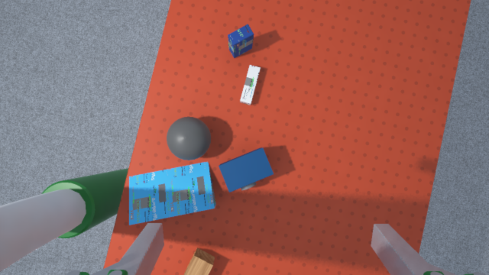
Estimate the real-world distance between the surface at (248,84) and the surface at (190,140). about 5.3 inches
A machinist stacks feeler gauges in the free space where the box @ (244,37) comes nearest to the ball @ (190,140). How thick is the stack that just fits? about 4.6 inches
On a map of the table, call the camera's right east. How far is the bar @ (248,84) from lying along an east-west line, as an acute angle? about 75 deg
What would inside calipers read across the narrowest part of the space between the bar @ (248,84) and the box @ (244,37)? about 1.0 inches
